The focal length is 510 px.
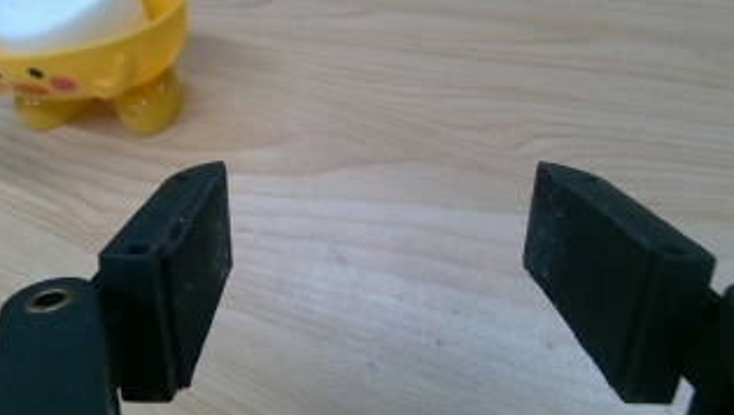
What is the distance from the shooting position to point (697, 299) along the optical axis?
73 millimetres

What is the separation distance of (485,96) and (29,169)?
217 millimetres

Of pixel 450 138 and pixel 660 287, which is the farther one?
pixel 450 138

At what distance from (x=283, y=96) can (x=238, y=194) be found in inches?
2.35

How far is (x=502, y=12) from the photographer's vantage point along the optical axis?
0.864 feet

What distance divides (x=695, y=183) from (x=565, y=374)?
92 mm

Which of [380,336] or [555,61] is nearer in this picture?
[380,336]

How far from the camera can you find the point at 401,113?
8.96 inches

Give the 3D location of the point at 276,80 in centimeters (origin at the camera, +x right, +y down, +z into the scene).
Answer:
(-4.6, -6.4, 25.0)

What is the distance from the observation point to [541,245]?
0.336ft

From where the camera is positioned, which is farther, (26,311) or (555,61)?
(555,61)

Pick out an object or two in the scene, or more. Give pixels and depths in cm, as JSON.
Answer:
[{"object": "bowl", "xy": [145, 33], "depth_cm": 19.3}]

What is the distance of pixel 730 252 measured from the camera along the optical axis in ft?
0.575

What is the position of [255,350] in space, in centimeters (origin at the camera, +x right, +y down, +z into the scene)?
(-3.7, 4.8, 16.9)

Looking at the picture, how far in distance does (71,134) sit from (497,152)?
0.204 meters

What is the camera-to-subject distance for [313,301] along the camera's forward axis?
0.583 ft

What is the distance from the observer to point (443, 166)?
207mm

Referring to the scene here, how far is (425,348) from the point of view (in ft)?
0.543
